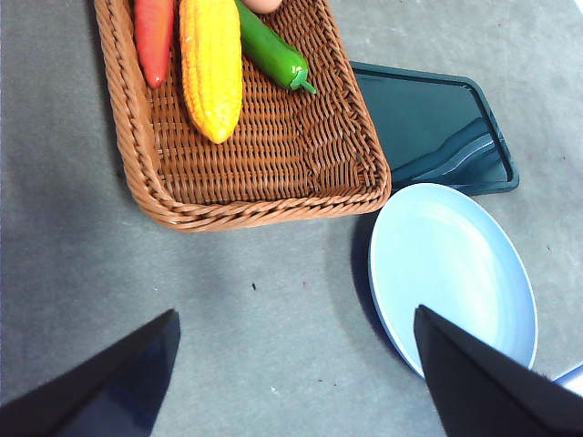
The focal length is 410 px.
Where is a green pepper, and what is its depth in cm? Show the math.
Position in the image: (271, 51)
Edge pixels: (258, 66), (282, 39)
Size in pixels = sqrt((282 - 258)^2 + (66 - 39)^2) = 36 px
Physical size ≈ 3.1 cm
Depth = focal length * physical size / size in pixels = 410 * 3.1 / 36 = 35.3 cm
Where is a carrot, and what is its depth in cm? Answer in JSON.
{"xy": [153, 35], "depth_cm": 31.1}
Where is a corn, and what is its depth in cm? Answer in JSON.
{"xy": [211, 64], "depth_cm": 30.1}
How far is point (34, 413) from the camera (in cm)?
7.1
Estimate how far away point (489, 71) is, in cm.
61.1
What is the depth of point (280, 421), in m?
0.285
